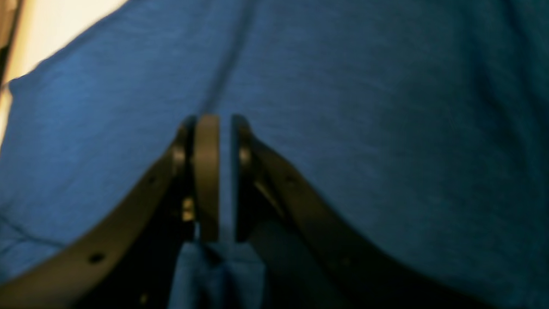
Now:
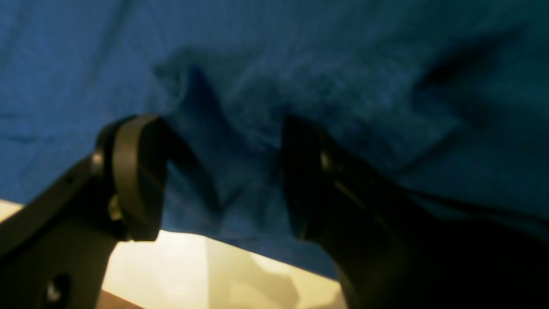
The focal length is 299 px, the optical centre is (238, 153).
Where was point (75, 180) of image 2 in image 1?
on the gripper
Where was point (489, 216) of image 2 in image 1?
out of view
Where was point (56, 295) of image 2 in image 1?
on the gripper
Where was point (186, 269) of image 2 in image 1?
out of view
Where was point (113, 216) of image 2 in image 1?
on the gripper
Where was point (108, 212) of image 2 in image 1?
on the gripper
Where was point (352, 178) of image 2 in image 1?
on the gripper
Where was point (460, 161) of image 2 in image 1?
out of view
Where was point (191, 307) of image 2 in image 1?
out of view
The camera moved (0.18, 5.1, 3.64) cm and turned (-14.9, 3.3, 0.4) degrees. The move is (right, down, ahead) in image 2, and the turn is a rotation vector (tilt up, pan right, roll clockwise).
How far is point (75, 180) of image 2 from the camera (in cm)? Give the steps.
Same point in image 1: it moves with the camera, so can't triangulate
Depth by eye ≈ 7.8 cm
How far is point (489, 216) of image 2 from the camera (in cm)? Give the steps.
Same point in image 1: out of view, so can't triangulate
Depth by eye ≈ 9.4 cm
